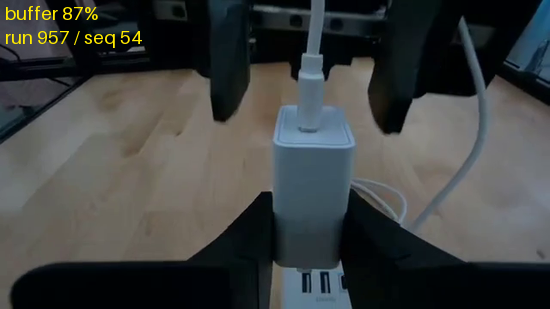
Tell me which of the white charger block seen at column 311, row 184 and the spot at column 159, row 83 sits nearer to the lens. white charger block seen at column 311, row 184
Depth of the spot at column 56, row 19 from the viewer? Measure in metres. 0.487
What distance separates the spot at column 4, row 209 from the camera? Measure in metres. 0.263
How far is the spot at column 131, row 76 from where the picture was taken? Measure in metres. 0.523
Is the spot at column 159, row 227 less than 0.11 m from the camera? nope
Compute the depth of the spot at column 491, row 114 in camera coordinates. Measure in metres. 0.344
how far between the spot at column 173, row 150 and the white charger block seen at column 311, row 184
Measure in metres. 0.278
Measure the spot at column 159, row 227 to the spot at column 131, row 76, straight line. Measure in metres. 0.396
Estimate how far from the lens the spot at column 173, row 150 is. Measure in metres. 0.324
